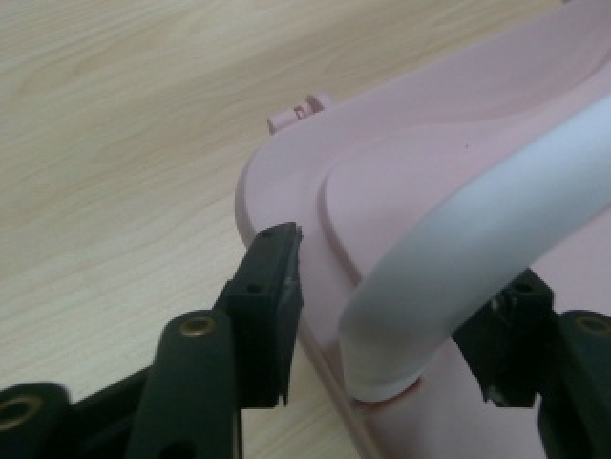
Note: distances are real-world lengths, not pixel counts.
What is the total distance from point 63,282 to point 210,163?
0.11 meters

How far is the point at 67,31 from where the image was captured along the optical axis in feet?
0.93

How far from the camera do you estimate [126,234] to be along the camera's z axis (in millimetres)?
258

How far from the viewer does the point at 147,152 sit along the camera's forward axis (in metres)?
0.27

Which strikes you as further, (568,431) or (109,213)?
(109,213)

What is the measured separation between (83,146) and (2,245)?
0.240ft

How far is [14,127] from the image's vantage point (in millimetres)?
265

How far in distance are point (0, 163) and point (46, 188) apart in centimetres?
3.1

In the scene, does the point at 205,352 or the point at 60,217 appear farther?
the point at 60,217

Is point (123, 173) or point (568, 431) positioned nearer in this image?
point (568, 431)

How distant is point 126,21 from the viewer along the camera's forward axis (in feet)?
0.95

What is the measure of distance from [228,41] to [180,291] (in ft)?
0.57

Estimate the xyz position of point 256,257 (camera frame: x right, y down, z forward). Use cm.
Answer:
(-1.0, 0.6, 8.9)

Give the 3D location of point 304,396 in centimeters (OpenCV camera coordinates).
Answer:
(0.0, 9.9, 24.6)

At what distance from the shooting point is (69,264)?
0.25 metres

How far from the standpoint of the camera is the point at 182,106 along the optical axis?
280mm

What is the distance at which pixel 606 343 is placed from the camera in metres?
0.06
